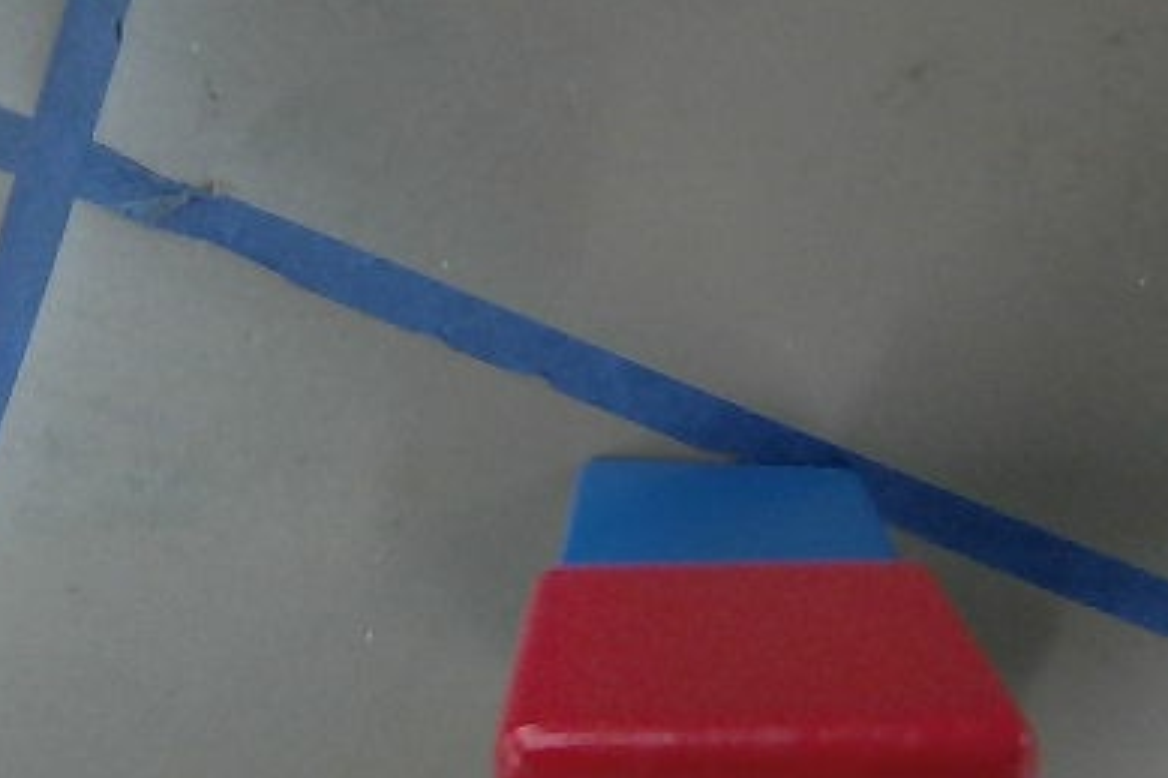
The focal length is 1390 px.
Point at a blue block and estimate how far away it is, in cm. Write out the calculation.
Pixel: (644, 515)
Edge pixels: (574, 512), (875, 512)
Size in pixels = 875 − 574 = 301 px
Actual size ≈ 4.5 cm
Depth = focal length × actual size / size in pixels = 1390 × 4.5 / 301 = 20.8 cm
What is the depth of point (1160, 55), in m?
0.219
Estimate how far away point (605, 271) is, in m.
0.229
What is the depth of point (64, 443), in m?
0.238
